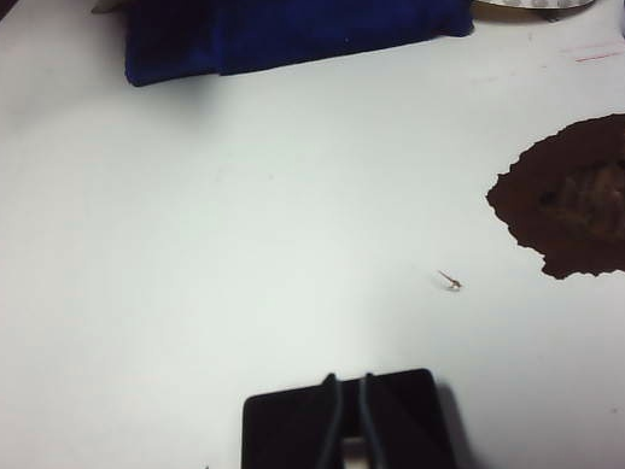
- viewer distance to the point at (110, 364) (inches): 6.9
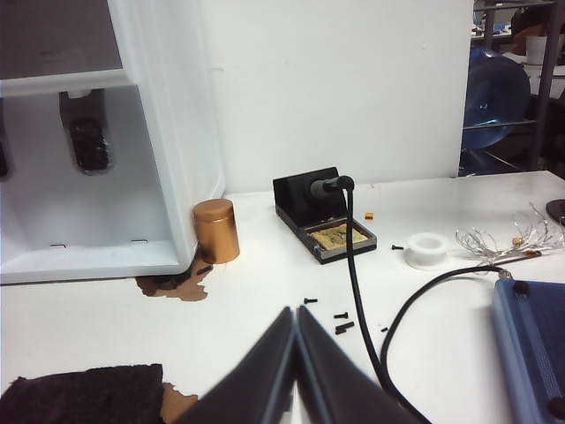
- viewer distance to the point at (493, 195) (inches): 23.0
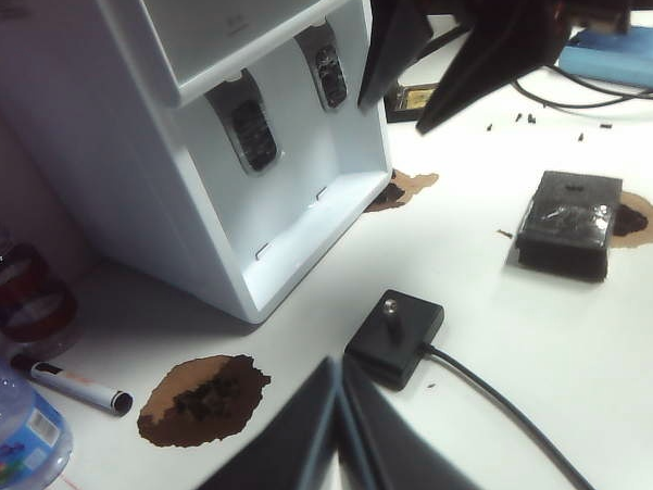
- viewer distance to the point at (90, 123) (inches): 13.7
